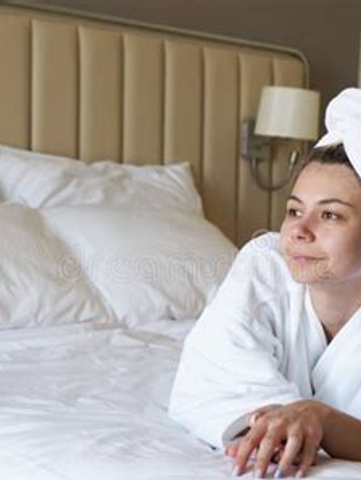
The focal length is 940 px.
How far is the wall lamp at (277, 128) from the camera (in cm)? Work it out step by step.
Edges: (314, 90), (260, 188)
Actual size ≈ 42.0 cm
Apparent size = √((314 − 260)² + (188 − 90)²) = 112 px
Depth = focal length × actual size ÷ apparent size = 940 × 42.0 ÷ 112 = 352.5 cm
